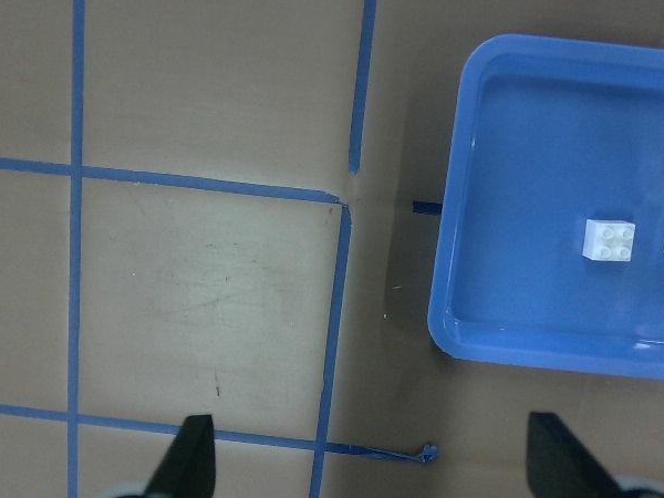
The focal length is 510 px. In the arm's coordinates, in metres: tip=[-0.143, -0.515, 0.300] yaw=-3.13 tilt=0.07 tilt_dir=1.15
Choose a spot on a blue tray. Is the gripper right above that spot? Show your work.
Blue tray: pixel (570, 126)
Where the gripper would land: (358, 240)
Error right in the image ≈ 0.178 m
Error up in the image ≈ 0.098 m
Image right, in the arm's axes = (cos(yaw), sin(yaw)) = (cos(-3.13), sin(-3.13)) = (-1.000, -0.012)
Image up, in the arm's axes = (-sin(yaw), cos(yaw)) = (0.012, -1.000)
Move = error right × image right + error up × image up = 0.178 × (-1.000, -0.012) + 0.098 × (0.012, -1.000) = (-0.177, -0.100) m
New position = tip + move = (-0.143, -0.515) + (-0.177, -0.100) = (-0.320, -0.615) m
Length of the move = √((-0.177)² + (-0.100)²) = 0.203 m
Lined up (within 0.02 m)? 0.203 ≥ 0.02, so no
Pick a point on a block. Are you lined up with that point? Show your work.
Block: pixel (608, 238)
Where the gripper would land: (358, 240)
Error right in the image ≈ 0.207 m
Error up in the image ≈ 0.006 m
Image right, in the arm's axes = (cos(yaw), sin(yaw)) = (cos(-3.13), sin(-3.13)) = (-1.000, -0.012)
Image up, in the arm's axes = (-sin(yaw), cos(yaw)) = (0.012, -1.000)
Move = error right × image right + error up × image up = 0.207 × (-1.000, -0.012) + 0.006 × (0.012, -1.000) = (-0.207, -0.008) m
New position = tip + move = (-0.143, -0.515) + (-0.207, -0.008) = (-0.350, -0.523) m
Length of the move = √((-0.207)² + (-0.008)²) = 0.207 m
Lined up (within 0.02 m)? 0.207 ≥ 0.02, so no
